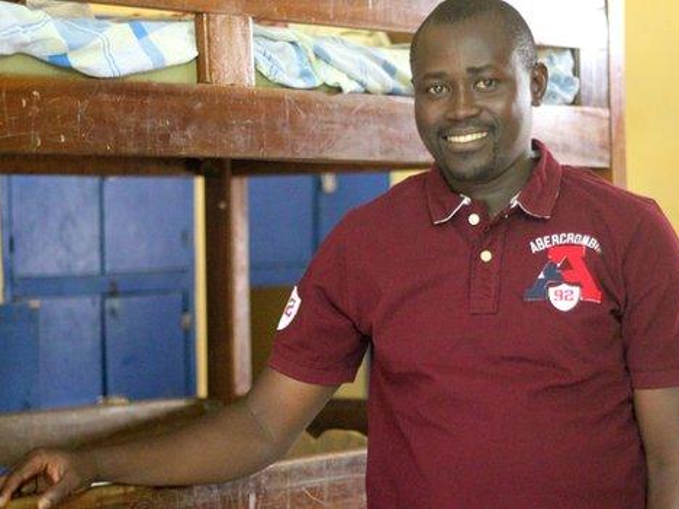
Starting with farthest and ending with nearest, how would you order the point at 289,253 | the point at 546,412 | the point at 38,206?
the point at 289,253, the point at 38,206, the point at 546,412

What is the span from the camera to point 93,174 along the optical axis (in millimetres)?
3293

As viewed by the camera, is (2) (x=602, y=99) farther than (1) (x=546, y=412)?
Yes

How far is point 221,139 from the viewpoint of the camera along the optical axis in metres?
2.13

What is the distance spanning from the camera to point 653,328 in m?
1.66

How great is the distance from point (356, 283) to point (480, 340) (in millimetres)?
220

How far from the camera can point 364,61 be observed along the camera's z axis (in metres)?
2.38

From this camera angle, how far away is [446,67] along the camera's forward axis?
5.59 ft

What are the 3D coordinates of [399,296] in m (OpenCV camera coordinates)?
(0.08, 0.06, 1.72)

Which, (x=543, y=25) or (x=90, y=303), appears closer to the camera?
(x=543, y=25)

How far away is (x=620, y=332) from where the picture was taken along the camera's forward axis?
1.69 meters

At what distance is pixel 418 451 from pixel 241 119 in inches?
29.0

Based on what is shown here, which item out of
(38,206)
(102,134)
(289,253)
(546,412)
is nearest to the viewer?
(546,412)

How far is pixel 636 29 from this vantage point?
386cm

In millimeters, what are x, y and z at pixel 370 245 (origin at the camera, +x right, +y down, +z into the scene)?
(44, -12, 1775)

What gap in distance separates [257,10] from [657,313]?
931mm

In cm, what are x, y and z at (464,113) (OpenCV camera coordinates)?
(17, -19, 169)

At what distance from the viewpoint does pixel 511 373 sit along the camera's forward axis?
165 centimetres

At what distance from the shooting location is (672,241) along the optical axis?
1682 millimetres

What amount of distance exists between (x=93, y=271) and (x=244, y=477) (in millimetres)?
2891

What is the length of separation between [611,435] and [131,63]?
38.1 inches

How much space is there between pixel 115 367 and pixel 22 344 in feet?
1.91

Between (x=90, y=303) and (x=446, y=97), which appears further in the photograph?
(x=90, y=303)
